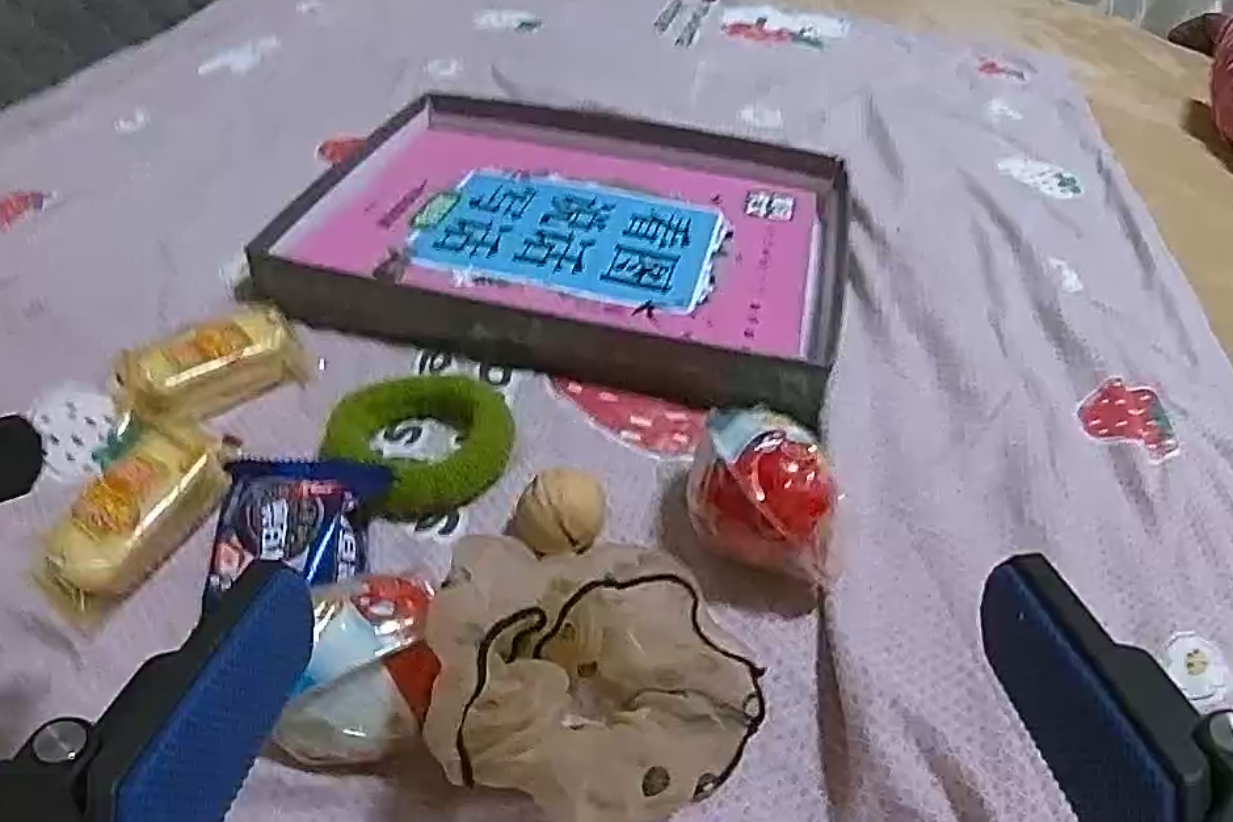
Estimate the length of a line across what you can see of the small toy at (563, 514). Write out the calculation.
Actual span ≈ 3.0 cm
Edges: (522, 493), (599, 532)
Span in the image = sqrt((599 - 522)^2 + (532 - 493)^2) = 86 px
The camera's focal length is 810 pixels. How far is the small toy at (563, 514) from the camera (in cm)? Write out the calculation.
Distance from the camera = focal length * actual span / span in the image = 810 * 3.0 / 86 = 28.3 cm
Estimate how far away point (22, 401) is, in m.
0.30
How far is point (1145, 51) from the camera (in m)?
1.19
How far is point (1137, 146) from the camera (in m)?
0.73
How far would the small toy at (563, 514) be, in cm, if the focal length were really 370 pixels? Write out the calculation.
Distance from the camera = focal length * actual span / span in the image = 370 * 3.0 / 86 = 12.9 cm
